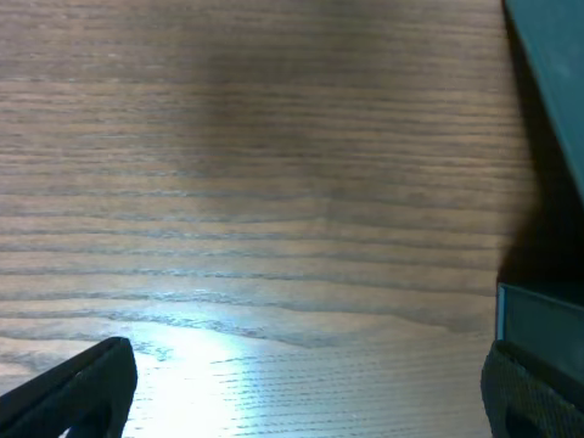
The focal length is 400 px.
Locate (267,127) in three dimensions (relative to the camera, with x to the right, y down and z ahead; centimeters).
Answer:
(-1.3, -4.7, 20.5)

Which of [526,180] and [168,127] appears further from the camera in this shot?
[526,180]

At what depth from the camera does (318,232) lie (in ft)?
0.69

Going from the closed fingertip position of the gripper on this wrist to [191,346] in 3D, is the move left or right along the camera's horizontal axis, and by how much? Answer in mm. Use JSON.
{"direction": "left", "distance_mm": 54}

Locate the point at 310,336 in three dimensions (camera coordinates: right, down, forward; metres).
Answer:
(0.010, 0.063, 0.213)

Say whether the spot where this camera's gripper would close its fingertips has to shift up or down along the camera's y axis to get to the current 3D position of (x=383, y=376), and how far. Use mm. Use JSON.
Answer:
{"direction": "down", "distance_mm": 54}

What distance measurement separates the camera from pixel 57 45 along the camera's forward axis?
0.19 metres

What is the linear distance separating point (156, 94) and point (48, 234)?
8.7 cm

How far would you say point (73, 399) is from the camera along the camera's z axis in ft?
0.24

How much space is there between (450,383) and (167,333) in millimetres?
160

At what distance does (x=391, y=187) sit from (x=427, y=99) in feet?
0.17

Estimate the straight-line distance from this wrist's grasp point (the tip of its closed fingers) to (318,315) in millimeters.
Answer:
120

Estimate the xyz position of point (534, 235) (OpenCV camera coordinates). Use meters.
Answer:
(0.142, 0.010, 0.224)

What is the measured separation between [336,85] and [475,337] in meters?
0.16

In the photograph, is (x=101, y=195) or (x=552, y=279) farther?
(x=552, y=279)

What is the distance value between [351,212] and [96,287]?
135 millimetres

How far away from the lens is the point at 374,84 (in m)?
0.21

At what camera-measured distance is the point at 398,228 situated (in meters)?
0.21

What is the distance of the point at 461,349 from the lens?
22.2 cm

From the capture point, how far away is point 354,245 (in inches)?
8.38

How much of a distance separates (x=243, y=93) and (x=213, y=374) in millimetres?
147

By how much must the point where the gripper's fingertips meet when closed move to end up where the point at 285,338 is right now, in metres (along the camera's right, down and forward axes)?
(-0.006, 0.030, 0.116)

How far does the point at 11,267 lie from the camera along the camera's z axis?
195 mm

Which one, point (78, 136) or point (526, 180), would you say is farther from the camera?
point (526, 180)

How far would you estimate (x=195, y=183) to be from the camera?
0.20 m
